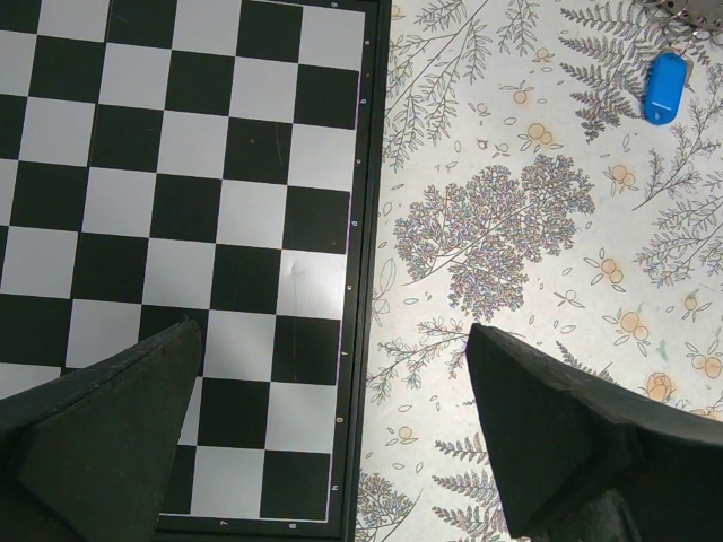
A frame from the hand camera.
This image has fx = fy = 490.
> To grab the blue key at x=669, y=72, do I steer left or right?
It's right for the blue key at x=669, y=72.
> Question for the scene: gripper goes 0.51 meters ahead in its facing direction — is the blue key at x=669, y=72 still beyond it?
No.
